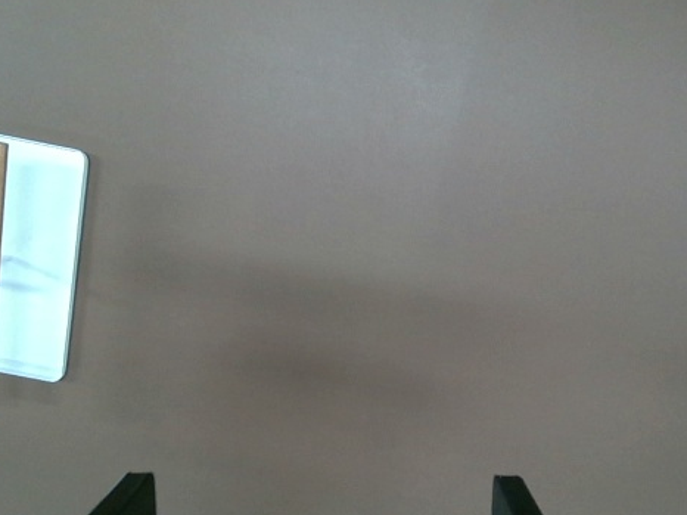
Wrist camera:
<question>Measure how far the point at (677,40) and the point at (664,369) are from each other. Report lengths in m. A rough figure will do. Leave out the unit.</question>
<answer>0.33</answer>
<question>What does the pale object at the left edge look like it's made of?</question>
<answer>It looks like smooth, glossy plastic, though it could be another shiny material.</answer>
<question>Please estimate how far the point at (235,402) lies from the point at (274,5). Report lengths in m. A rough figure will do. Leave out the unit.</question>
<answer>0.40</answer>
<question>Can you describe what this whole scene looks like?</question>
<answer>The view is mostly a plain, brownish-grey surface with soft shadows across it. A pale, rounded-corner object that looks like a tray or shallow box is partly visible at the left edge, with a bit of something brown on it. Two dark gripper tips poke in at the bottom.</answer>
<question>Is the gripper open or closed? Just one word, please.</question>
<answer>Open</answer>
<question>What is the depth value of the spot seen at (21,258) (m)? A rough figure will do. Leave out the unit.</question>
<answer>0.58</answer>
<question>What is the true 3D distance from the point at (593,495) to the spot seen at (21,258) (m)? A rough figure will do. Leave out the unit.</question>
<answer>0.65</answer>
